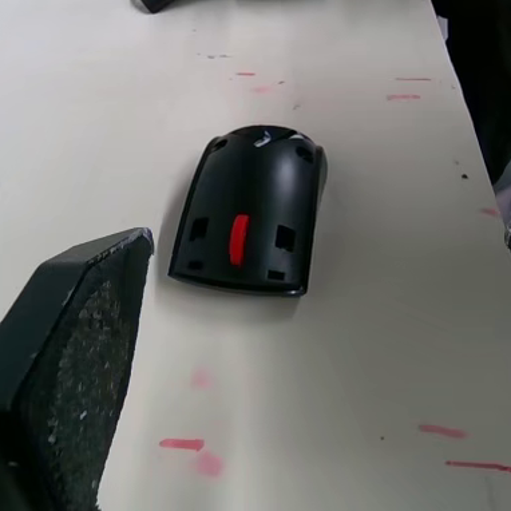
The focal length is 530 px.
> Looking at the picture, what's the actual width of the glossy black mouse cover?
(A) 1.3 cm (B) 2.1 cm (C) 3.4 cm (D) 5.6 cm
(D) 5.6 cm
